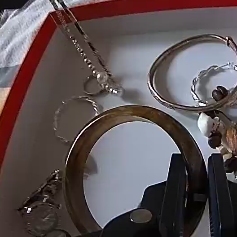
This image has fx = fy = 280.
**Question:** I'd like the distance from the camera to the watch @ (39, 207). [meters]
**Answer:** I'd say 0.175 m.

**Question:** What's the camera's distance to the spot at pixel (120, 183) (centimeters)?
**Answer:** 16.8 cm, roughly.

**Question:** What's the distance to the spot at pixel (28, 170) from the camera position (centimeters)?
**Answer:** Its depth is about 19.7 cm.

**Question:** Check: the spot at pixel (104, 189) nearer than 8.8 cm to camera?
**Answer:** no

